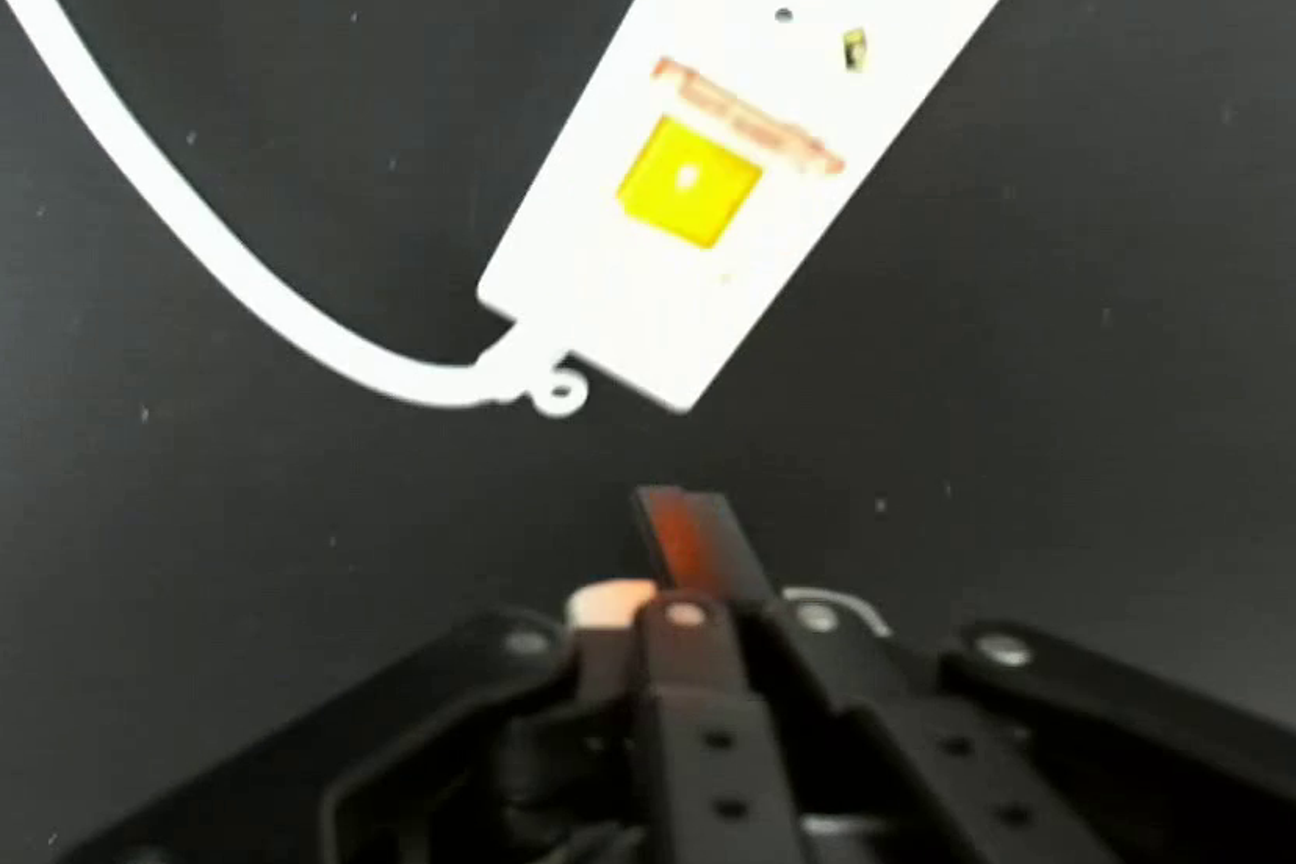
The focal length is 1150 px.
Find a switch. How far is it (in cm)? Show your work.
Pixel: (691, 183)
Edge pixels: (663, 232), (712, 141)
Size in pixels = sqrt((712 - 663)^2 + (232 - 141)^2) = 103 px
Real size: about 2.0 cm
Depth = focal length * real size / size in pixels = 1150 * 2.0 / 103 = 22.3 cm
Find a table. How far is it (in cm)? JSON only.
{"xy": [97, 576], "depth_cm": 35.3}
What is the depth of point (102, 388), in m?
0.314
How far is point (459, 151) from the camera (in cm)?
25.2
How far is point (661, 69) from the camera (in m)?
0.207
